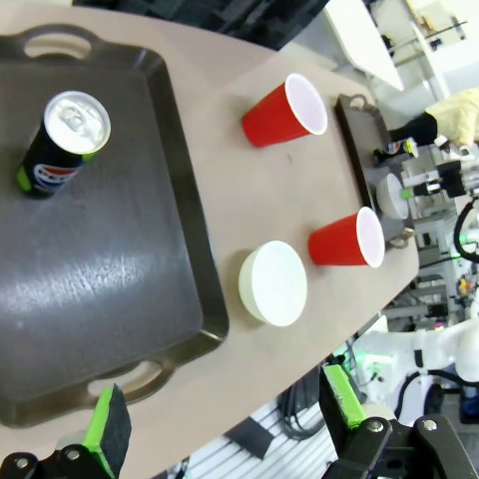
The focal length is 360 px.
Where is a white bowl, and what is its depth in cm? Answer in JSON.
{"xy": [272, 279], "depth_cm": 46.4}
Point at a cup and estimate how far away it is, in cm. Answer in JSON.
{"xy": [290, 114], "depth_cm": 46.1}
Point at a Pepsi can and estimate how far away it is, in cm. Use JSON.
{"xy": [73, 132], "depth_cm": 24.1}
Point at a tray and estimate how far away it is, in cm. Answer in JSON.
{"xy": [89, 281], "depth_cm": 35.1}
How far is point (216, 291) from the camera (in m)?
0.428
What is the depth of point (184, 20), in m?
0.565
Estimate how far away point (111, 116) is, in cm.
39.6
